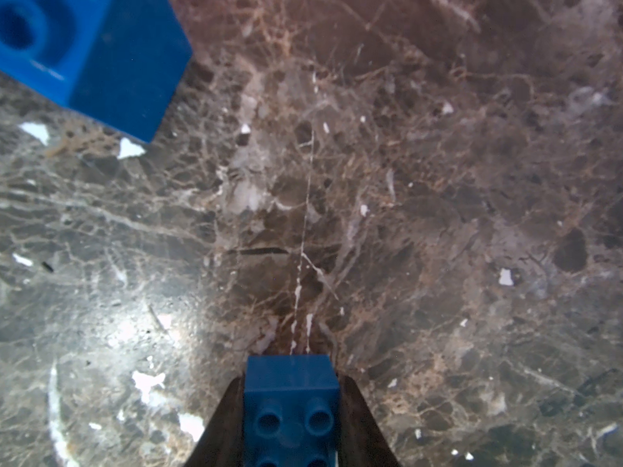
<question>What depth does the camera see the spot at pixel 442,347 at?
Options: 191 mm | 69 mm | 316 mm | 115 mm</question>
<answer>115 mm</answer>
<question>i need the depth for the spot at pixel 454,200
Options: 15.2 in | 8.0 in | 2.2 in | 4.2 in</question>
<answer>4.2 in</answer>
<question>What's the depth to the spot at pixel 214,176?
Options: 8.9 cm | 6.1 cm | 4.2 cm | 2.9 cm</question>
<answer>8.9 cm</answer>
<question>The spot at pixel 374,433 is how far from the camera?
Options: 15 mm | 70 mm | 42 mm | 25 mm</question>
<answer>70 mm</answer>
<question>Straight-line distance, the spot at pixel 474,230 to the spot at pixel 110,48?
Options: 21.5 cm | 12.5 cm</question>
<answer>12.5 cm</answer>
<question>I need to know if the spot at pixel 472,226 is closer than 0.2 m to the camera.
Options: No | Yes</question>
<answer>Yes</answer>
